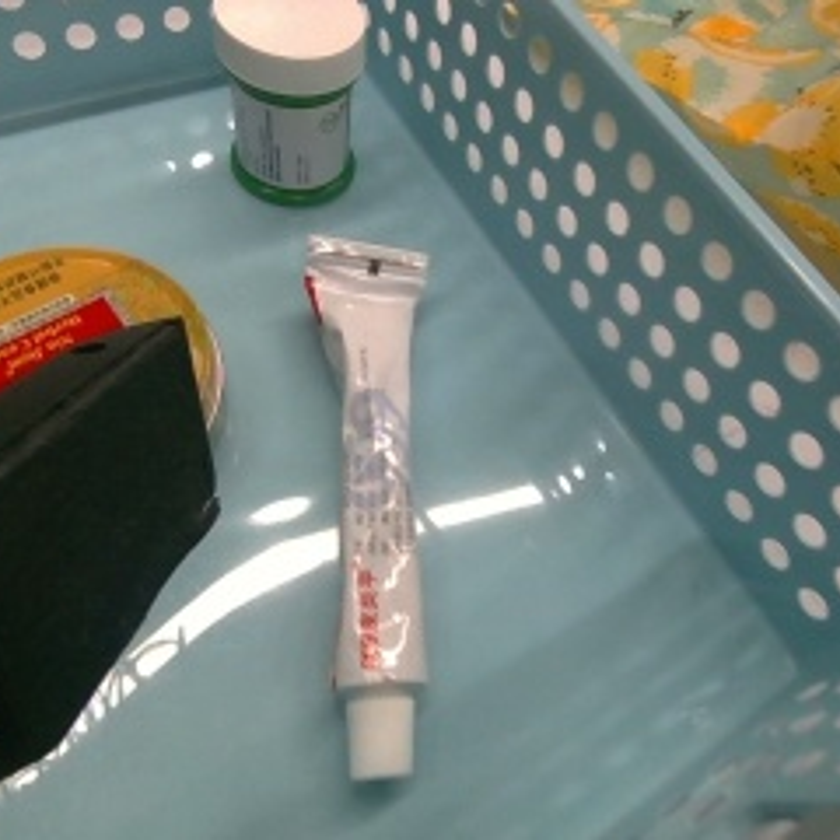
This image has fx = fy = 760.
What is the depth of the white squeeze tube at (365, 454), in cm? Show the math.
Physical span ≈ 13.7 cm
Opposite edges: (365, 243), (365, 778)
Span in pixels = 778 - 243 = 535 px
Distance = focal length * physical span / span in pixels = 760 * 13.7 / 535 = 19.5 cm
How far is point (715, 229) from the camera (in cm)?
17.0
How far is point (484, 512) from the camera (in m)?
0.205
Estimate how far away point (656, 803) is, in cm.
17.7
